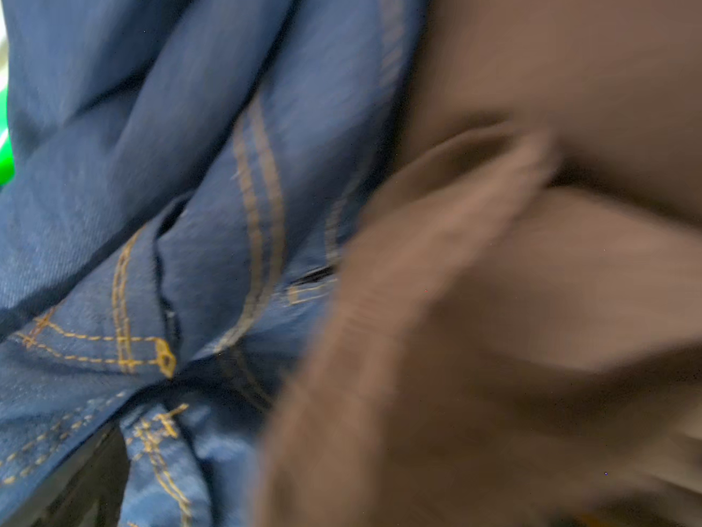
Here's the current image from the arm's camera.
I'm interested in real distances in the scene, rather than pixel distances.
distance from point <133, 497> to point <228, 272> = 0.09 m
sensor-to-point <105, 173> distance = 0.09 m
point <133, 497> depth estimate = 0.12 m
